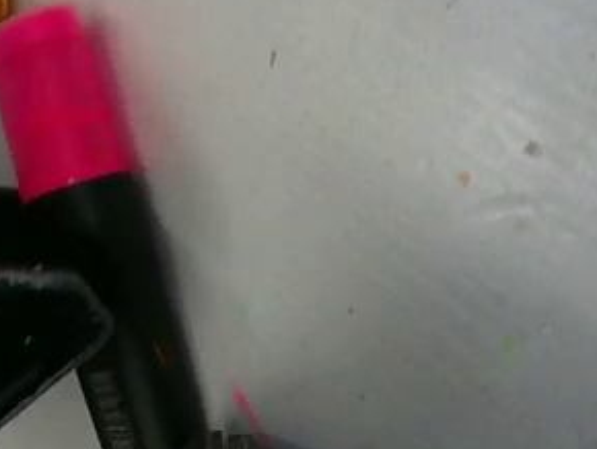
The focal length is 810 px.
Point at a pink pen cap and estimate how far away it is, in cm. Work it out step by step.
Location: (66, 139)
Edge pixels: (28, 12), (79, 182)
Span in the image = √((79 - 28)² + (182 - 12)²) = 177 px
Real span ≈ 3.2 cm
Depth = focal length × real span / span in the image = 810 × 3.2 / 177 = 14.6 cm
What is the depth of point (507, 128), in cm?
10.2
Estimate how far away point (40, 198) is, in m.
0.146
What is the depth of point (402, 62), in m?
0.110
